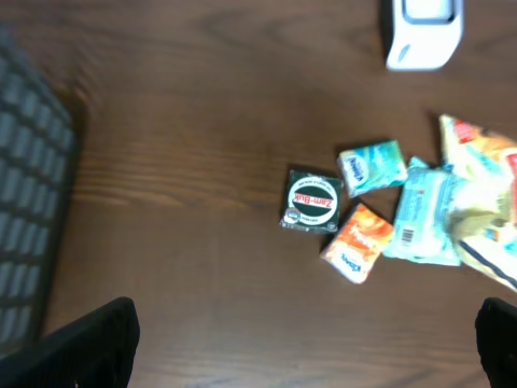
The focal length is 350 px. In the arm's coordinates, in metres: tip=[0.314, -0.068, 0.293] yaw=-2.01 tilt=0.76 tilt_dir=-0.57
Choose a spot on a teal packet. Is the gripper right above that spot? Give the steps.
Teal packet: at (372, 165)
Spot straight below the gripper: (266, 305)
Offset right in the image: about 0.113 m
Offset up in the image: about 0.156 m
Image right, in the arm's axes = (cos(yaw), sin(yaw)) = (cos(-2.01), sin(-2.01)) = (-0.425, -0.905)
Image up, in the arm's axes = (-sin(yaw), cos(yaw)) = (0.905, -0.425)
Move = offset right * image right + offset up * image up = 0.113 * (-0.425, -0.905) + 0.156 * (0.905, -0.425) = (0.093, -0.169) m
Goal = tip + move = (0.314, -0.068) + (0.093, -0.169) = (0.407, -0.237) m
Distance to move = sqrt(0.093^2 + (-0.169)^2) = 0.193 m
Lined up (within 0.02 m)? 0.193 >= 0.02, so no
